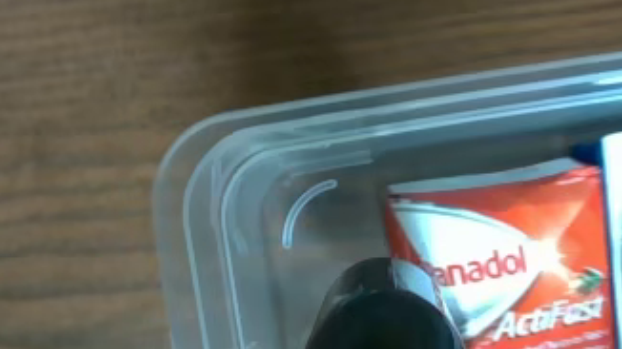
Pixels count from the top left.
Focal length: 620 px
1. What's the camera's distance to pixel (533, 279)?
7.5 in.
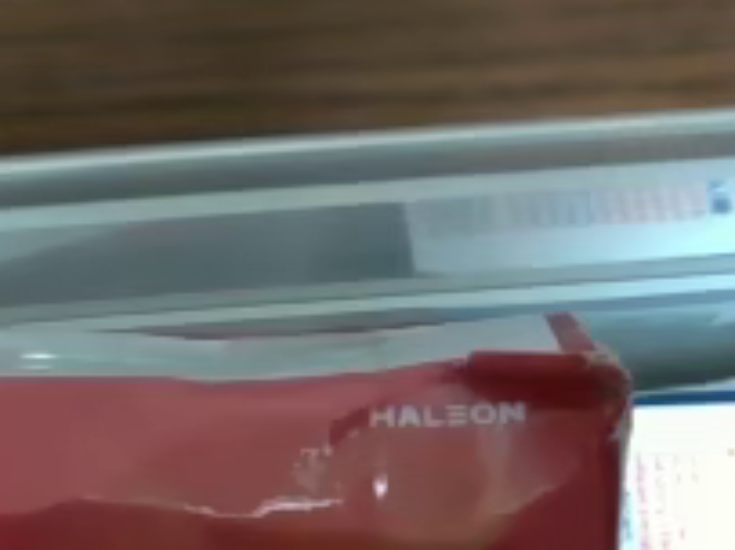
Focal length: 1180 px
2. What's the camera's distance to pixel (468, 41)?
7.9 in.
